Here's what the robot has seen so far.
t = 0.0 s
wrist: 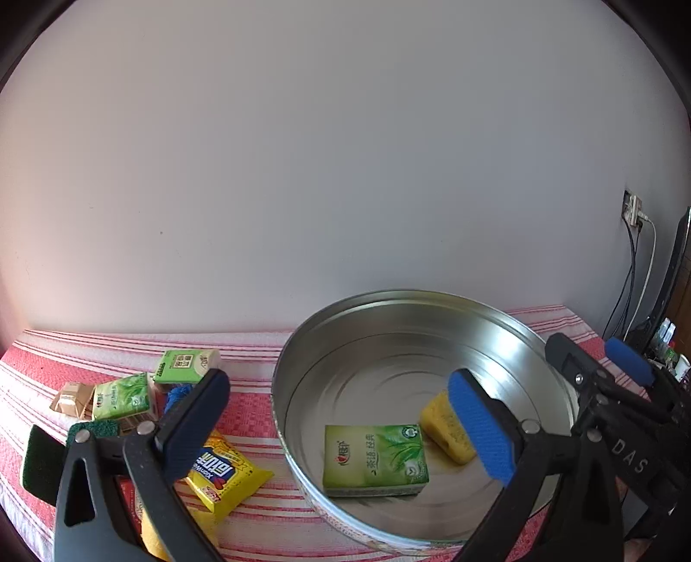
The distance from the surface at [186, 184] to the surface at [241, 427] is twenty-five centimetres.
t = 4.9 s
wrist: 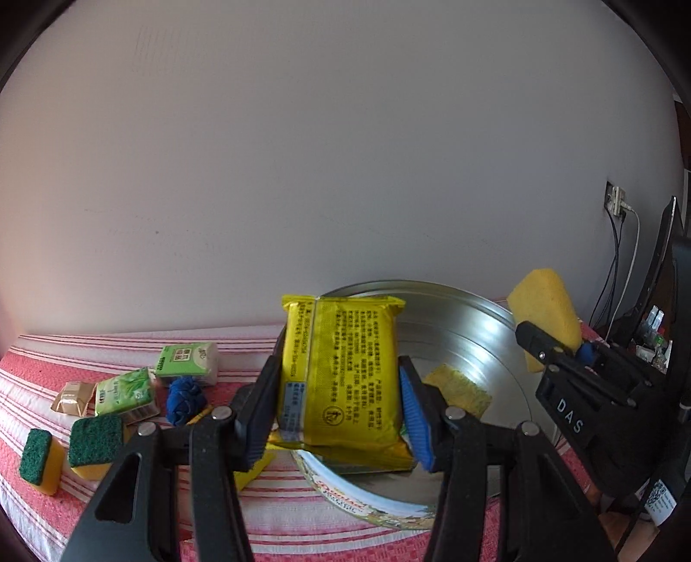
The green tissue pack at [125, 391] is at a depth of eighteen centimetres.
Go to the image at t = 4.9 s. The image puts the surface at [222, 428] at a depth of seven centimetres.
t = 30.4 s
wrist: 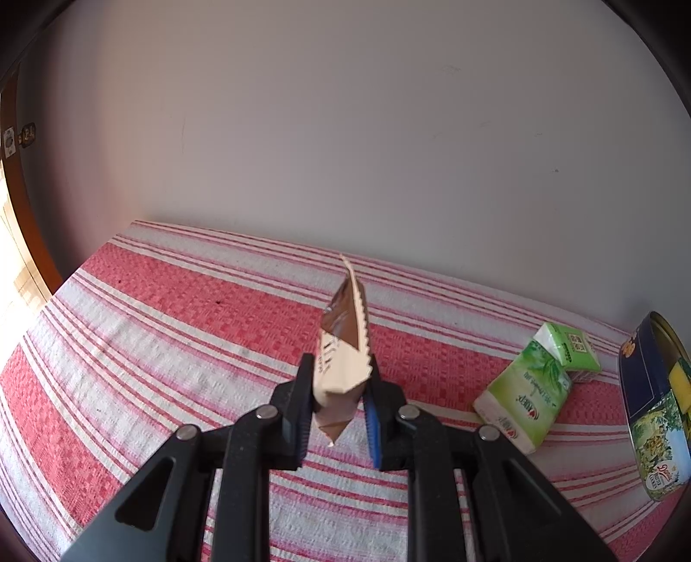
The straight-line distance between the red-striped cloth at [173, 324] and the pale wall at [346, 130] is twenty centimetres.
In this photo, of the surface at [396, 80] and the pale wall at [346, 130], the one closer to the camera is the surface at [396, 80].
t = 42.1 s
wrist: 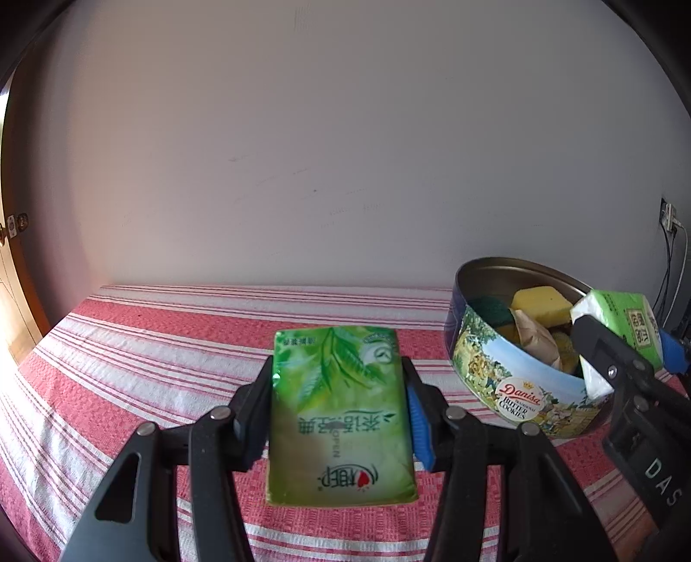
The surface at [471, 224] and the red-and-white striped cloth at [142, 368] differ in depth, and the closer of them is the red-and-white striped cloth at [142, 368].
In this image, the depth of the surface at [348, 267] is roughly forty-seven centimetres.
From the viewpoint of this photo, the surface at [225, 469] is five centimetres away.
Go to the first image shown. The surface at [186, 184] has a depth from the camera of twenty-four centimetres.
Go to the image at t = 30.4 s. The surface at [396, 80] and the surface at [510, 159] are twelve centimetres apart.
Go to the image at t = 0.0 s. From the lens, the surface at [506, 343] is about twenty-seven centimetres away.
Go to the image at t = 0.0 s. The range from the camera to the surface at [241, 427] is twenty centimetres.
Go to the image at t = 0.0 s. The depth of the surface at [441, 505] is fourteen centimetres.
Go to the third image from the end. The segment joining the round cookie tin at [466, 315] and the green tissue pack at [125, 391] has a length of forty-one centimetres.
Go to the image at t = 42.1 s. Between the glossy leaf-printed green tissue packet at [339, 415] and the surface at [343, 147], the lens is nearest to the glossy leaf-printed green tissue packet at [339, 415].
